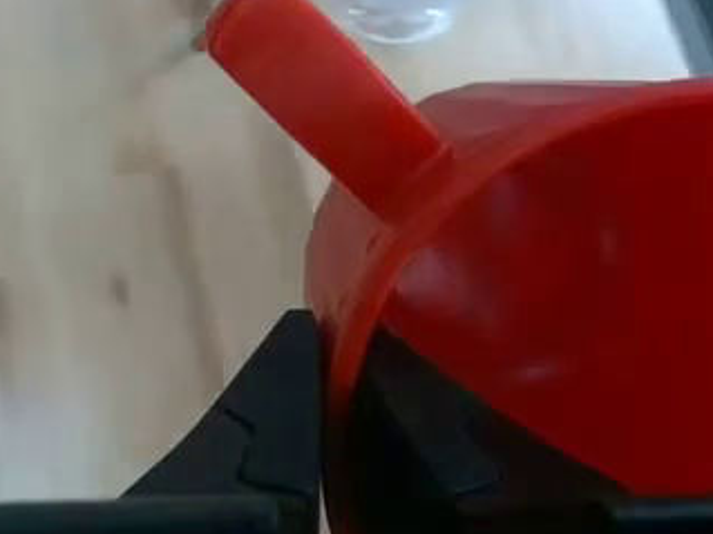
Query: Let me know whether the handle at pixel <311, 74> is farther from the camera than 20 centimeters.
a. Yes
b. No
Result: b.
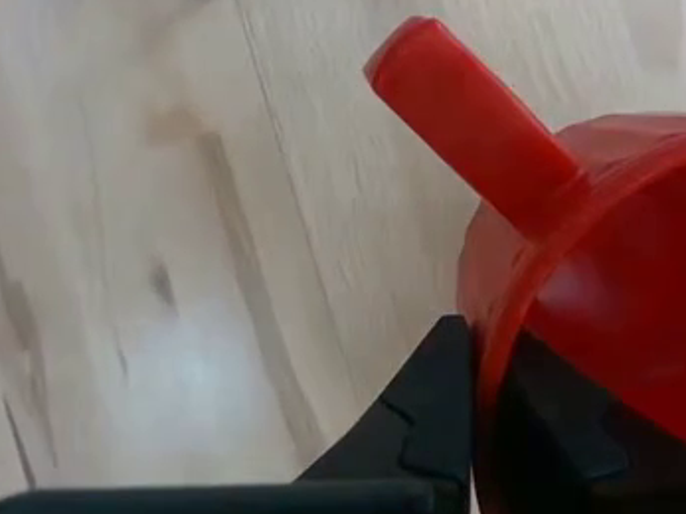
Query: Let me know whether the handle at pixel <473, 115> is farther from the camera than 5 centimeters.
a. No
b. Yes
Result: b.
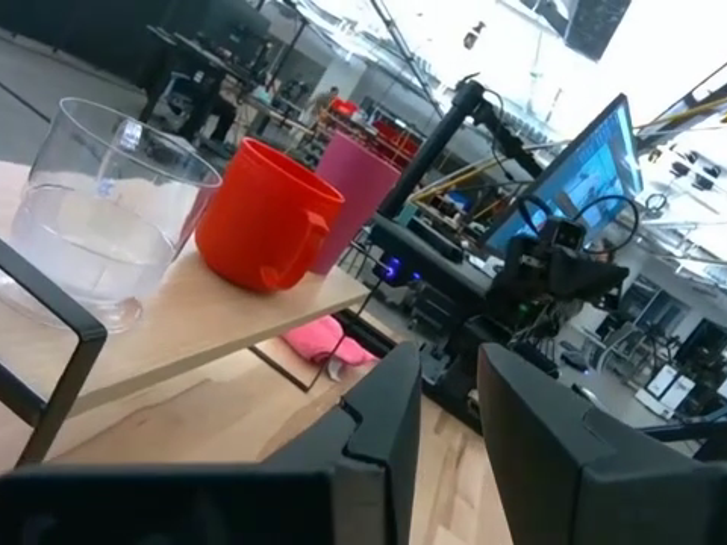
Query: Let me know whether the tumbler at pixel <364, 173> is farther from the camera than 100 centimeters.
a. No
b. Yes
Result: a.
